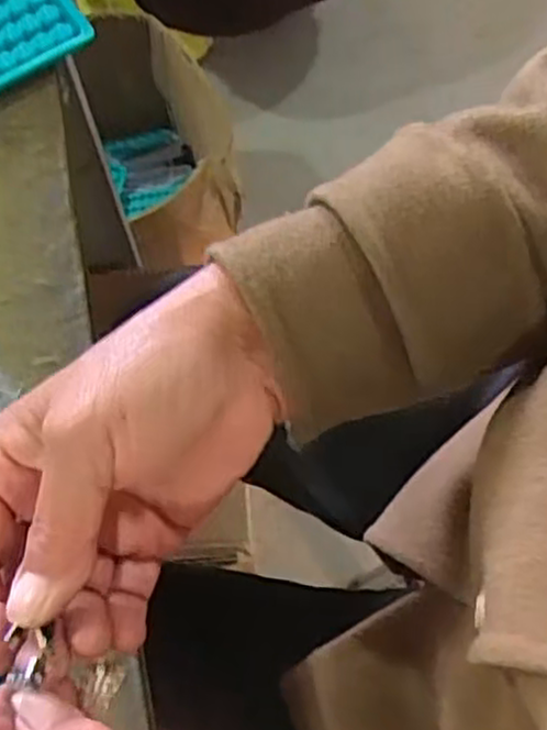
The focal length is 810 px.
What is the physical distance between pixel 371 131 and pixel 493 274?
41.41 inches

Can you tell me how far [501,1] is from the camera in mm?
1371

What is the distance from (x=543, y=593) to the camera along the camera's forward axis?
222 mm

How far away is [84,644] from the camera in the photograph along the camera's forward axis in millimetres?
239

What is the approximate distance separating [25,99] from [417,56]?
1040 mm

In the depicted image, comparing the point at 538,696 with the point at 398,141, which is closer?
the point at 538,696

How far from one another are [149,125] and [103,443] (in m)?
0.955

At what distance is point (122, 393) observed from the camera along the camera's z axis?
23.6cm

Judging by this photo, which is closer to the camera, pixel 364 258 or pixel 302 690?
pixel 364 258

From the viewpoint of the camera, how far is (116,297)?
853 millimetres

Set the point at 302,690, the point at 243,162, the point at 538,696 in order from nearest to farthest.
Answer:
the point at 538,696 → the point at 302,690 → the point at 243,162

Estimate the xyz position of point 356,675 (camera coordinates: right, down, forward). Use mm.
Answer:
(40, 151, 386)

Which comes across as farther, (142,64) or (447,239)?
(142,64)

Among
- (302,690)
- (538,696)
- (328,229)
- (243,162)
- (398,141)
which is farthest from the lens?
(243,162)

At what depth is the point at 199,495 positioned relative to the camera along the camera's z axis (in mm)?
279

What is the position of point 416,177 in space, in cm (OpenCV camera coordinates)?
(4.9, -6.3, 27.9)

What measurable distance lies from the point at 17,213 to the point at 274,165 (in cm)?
87.3

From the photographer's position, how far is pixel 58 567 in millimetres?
234

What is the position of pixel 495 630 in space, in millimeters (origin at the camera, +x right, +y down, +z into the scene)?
(63, 75, 225)

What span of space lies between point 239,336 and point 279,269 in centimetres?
2.5

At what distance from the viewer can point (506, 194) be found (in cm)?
27.7

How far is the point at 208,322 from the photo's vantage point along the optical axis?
25.8 centimetres

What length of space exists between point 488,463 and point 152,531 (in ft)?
0.392
